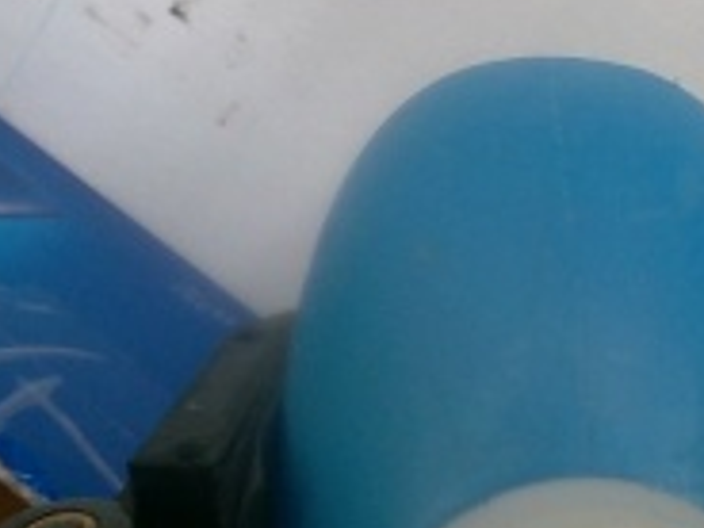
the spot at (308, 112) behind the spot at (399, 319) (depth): 0.236 metres
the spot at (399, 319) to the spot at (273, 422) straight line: 0.019 metres
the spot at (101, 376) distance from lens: 0.214 metres
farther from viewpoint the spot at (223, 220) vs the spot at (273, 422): the spot at (223, 220)
